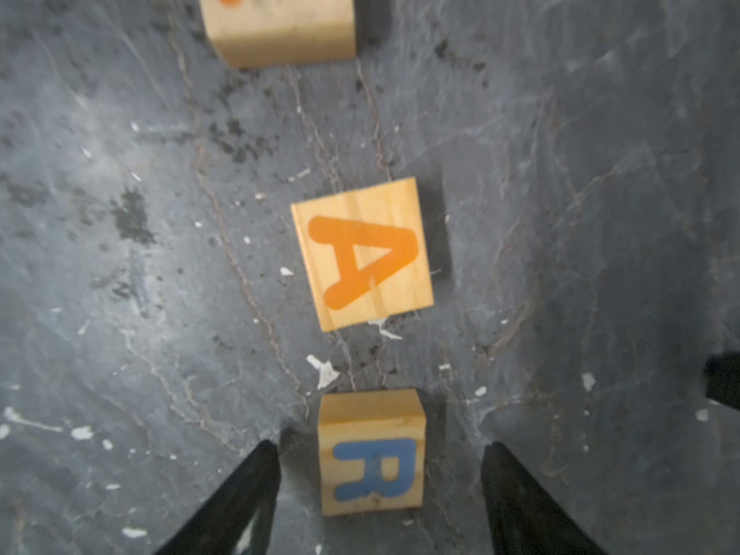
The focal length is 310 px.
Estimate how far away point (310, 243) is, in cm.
7.2
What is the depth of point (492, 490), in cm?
8.8
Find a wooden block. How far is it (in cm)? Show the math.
Location: (360, 230)
Edge pixels: (352, 191), (382, 317)
Span in pixels = √((382 - 352)² + (317 - 191)²) = 130 px
True span ≈ 2.9 cm
Depth = focal length × true span / span in pixels = 310 × 2.9 / 130 = 6.9 cm
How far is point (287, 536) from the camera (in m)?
0.107
